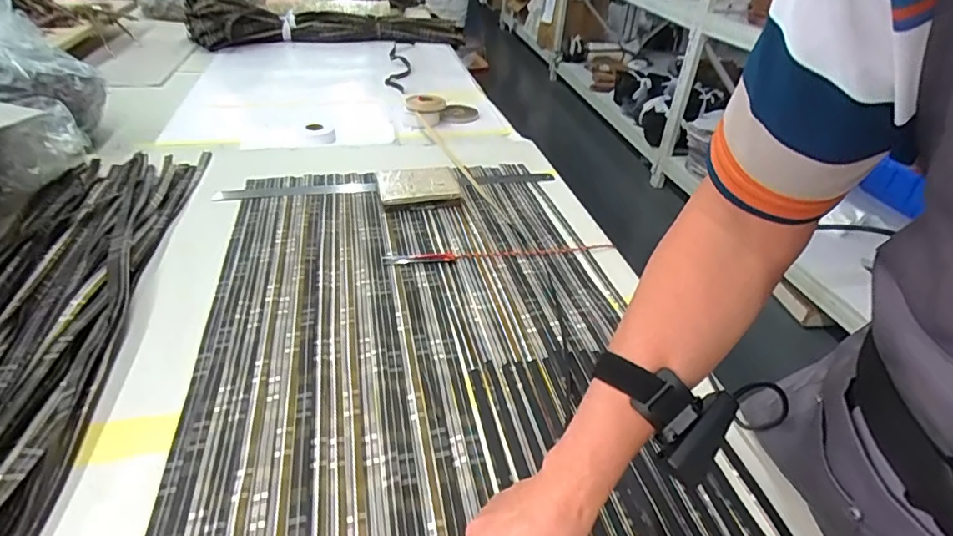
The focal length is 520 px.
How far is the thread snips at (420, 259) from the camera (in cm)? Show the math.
Opposite edges: (382, 261), (458, 256)
Real span ~ 11.6 cm
Apparent span = sqrt((458 - 382)**2 + (261 - 256)**2) = 76 px
Distance = focal length * real span / apparent span = 520 * 11.6 / 76 = 79.4 cm
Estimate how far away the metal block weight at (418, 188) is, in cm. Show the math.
Opposite edges: (377, 189), (458, 182)
Real span ~ 14.6 cm
Apparent span = sqrt((458 - 377)**2 + (189 - 182)**2) = 81 px
Distance = focal length * real span / apparent span = 520 * 14.6 / 81 = 93.7 cm
